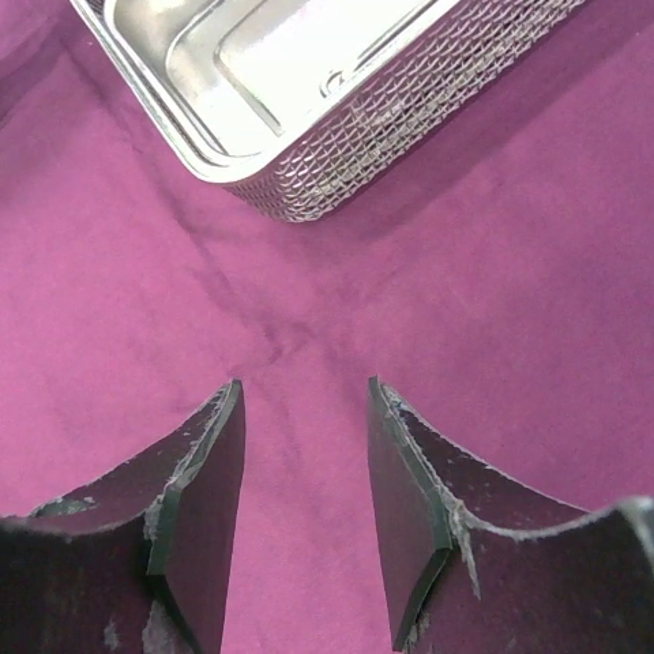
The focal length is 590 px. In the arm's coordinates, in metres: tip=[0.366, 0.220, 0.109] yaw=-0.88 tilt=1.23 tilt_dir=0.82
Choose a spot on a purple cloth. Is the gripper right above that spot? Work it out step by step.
Purple cloth: pixel (604, 275)
Spot straight below the gripper: (385, 442)
Gap right in the image ≈ 0.088 m
Gap up in the image ≈ 0.058 m
Image right, in the arm's axes = (cos(yaw), sin(yaw)) = (cos(-0.88), sin(-0.88)) = (0.637, -0.771)
Image up, in the arm's axes = (-sin(yaw), cos(yaw)) = (0.771, 0.637)
Move = gap right × image right + gap up × image up = 0.088 × (0.637, -0.771) + 0.058 × (0.771, 0.637) = (0.101, -0.031) m
Goal = tip + move = (0.366, 0.220) + (0.101, -0.031) = (0.467, 0.189) m
Distance to move = √(0.101² + (-0.031)²) = 0.106 m
Lined up (within 0.02 m)? 0.106 ≥ 0.02, so no
